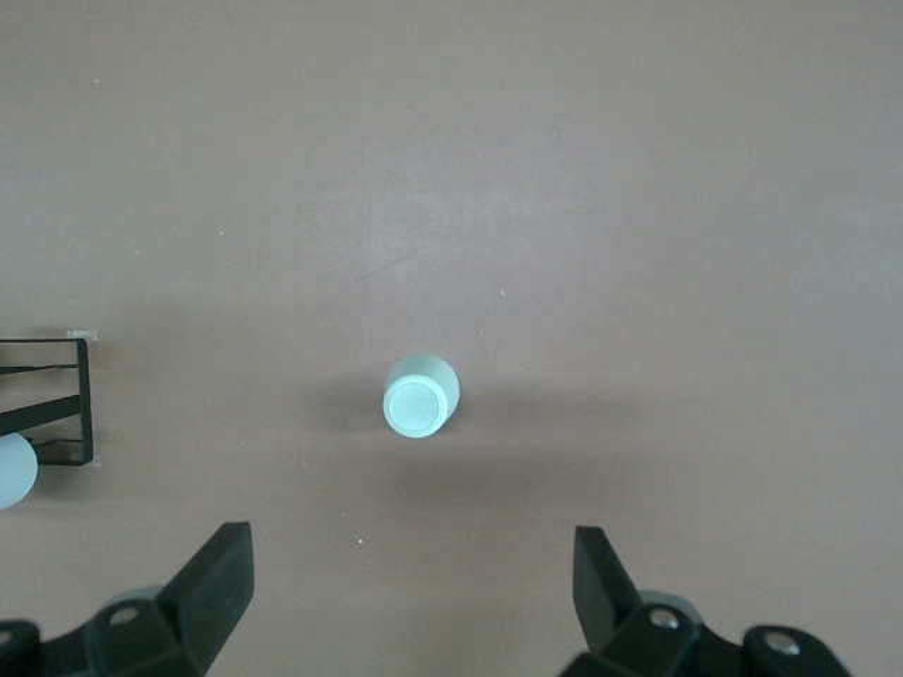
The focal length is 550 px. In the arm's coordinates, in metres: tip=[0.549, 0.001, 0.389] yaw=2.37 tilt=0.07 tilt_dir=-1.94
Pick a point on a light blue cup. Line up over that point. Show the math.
Light blue cup: at (421, 395)
Where the gripper would land: (449, 384)
Offset right in the image: about -0.023 m
Offset up in the image: about -0.005 m
Image right, in the arm's axes = (cos(yaw), sin(yaw)) = (cos(2.37), sin(2.37)) = (-0.717, 0.697)
Image up, in the arm's axes = (-sin(yaw), cos(yaw)) = (-0.697, -0.717)
Move = offset right * image right + offset up * image up = -0.023 * (-0.717, 0.697) + (-0.005) * (-0.697, -0.717) = (0.020, -0.012) m
New position = tip + move = (0.549, 0.001) + (0.020, -0.012) = (0.569, -0.011) m
Length of the move = sqrt(0.020^2 + (-0.012)^2) = 0.023 m
Already lined up (within 0.02 m)? 0.023 >= 0.02, so no
